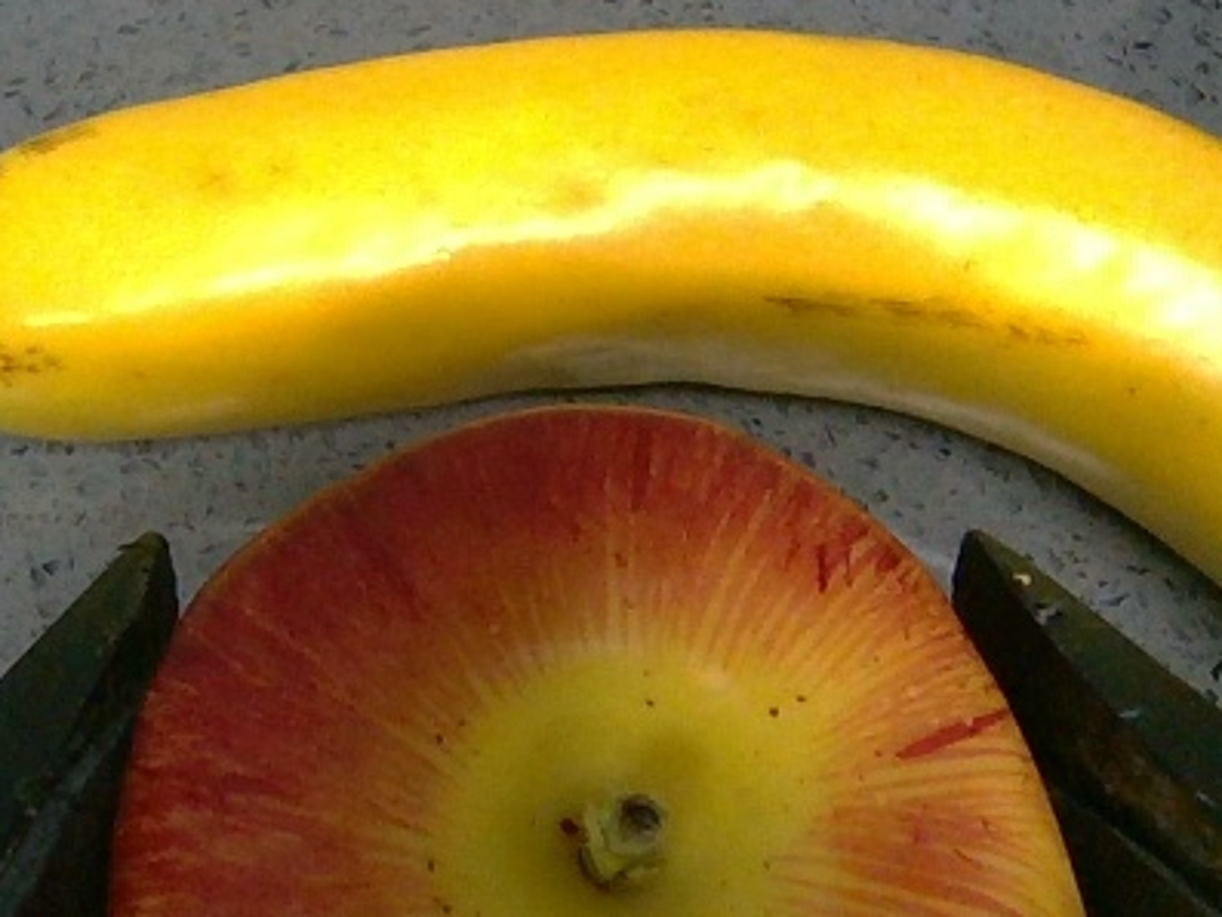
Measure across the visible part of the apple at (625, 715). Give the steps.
Actual size: about 5.1 cm
Edges: (143, 715), (1008, 715)
Size in pixels = 1008 - 143 = 865 px
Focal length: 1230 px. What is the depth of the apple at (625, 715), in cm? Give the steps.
Distance from the camera = focal length * actual size / size in pixels = 1230 * 5.1 / 865 = 7.3 cm
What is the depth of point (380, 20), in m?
0.191
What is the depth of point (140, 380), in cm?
13.2
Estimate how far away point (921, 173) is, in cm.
12.8
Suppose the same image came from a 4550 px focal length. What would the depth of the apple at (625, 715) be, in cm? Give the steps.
Distance from the camera = focal length * actual size / size in pixels = 4550 * 5.1 / 865 = 26.8 cm
